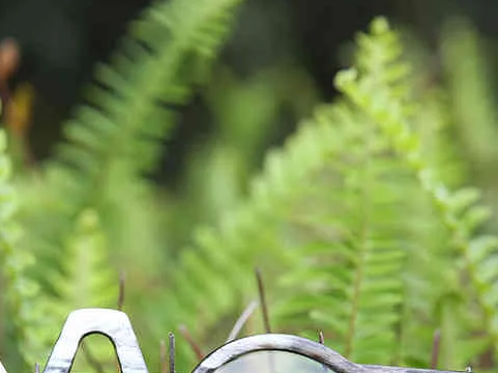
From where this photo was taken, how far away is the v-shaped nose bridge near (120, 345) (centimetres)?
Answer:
25.8
